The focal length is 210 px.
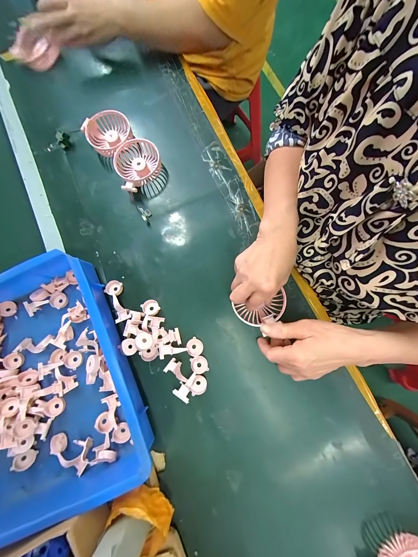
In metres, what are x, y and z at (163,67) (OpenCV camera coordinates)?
(-0.102, -0.478, 0.483)

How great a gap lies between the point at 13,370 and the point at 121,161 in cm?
43.7

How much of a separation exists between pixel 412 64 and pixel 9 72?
770mm

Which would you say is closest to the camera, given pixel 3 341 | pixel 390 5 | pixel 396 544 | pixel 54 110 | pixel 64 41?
pixel 390 5

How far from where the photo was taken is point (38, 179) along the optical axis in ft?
1.503

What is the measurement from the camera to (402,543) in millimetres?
309

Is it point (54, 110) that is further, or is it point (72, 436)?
point (54, 110)

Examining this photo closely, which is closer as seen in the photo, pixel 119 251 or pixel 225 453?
pixel 225 453

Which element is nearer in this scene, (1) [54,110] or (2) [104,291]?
(2) [104,291]

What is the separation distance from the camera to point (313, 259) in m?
0.334

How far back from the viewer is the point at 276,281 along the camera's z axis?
29.7cm

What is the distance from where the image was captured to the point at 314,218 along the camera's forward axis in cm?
31.4

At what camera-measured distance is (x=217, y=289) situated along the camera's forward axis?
40.3cm

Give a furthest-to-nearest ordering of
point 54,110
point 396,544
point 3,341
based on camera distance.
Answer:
point 54,110 > point 3,341 > point 396,544

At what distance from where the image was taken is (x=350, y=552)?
1.070ft

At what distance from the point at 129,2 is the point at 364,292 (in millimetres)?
638

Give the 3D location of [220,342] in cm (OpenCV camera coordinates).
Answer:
(2.1, 11.5, 37.9)

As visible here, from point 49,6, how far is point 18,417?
74.9 cm

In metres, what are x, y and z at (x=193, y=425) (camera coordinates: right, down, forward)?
(-0.026, 0.250, 0.363)

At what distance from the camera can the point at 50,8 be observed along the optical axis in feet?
1.355

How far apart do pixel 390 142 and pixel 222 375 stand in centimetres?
36.7

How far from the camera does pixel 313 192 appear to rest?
284 millimetres

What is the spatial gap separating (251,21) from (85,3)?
13.83 inches
